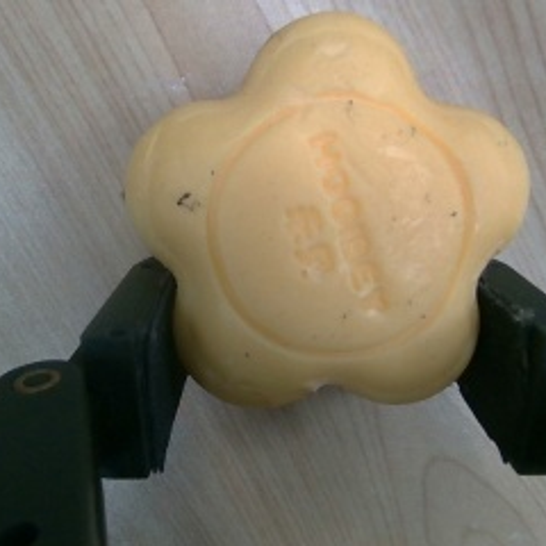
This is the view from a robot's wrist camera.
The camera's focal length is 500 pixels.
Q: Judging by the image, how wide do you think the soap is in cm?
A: 5.5 centimetres
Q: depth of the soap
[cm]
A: 6.2 centimetres
